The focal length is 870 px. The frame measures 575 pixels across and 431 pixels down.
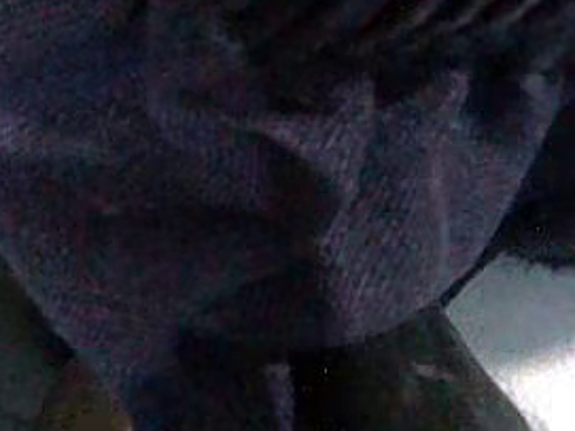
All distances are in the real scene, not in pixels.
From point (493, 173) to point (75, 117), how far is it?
32mm

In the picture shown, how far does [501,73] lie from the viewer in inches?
2.47

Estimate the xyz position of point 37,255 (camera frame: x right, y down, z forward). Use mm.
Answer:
(-18, 3, 60)

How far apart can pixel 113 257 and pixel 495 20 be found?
0.100 feet

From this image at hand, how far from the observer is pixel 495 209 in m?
0.070

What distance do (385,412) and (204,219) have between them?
0.018 metres

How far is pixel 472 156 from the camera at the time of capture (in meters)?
0.065

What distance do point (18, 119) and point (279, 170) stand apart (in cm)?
1.9

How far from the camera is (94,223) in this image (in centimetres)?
5.9

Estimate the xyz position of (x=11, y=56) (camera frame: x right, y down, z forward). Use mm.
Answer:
(-19, -11, 58)

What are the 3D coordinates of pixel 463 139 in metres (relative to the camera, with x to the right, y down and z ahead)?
(0.013, -0.006, 0.064)

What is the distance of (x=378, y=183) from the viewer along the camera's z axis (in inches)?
2.37

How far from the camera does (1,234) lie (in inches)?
2.37

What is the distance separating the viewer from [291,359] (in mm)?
64

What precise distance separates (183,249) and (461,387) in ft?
0.074

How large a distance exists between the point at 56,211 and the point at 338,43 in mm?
23

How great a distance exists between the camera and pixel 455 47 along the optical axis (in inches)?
2.33

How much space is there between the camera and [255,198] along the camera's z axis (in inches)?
2.27
